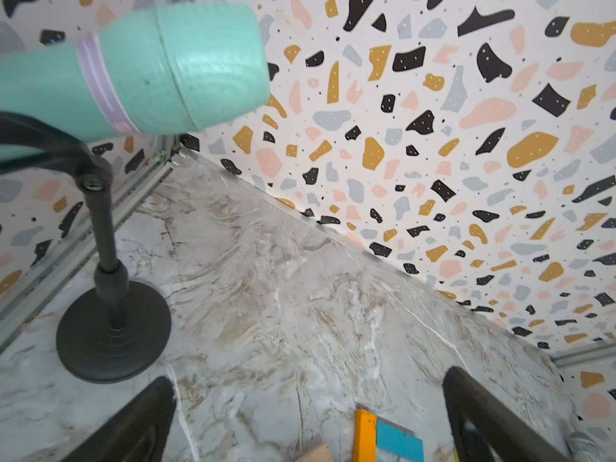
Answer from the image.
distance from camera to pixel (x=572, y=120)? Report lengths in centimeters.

~41.5cm

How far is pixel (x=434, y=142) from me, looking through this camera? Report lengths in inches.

~18.4in

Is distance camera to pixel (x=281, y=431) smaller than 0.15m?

no

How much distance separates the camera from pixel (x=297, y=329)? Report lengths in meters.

~0.427m

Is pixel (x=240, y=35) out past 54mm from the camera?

yes

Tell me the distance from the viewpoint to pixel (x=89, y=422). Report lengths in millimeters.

~255mm

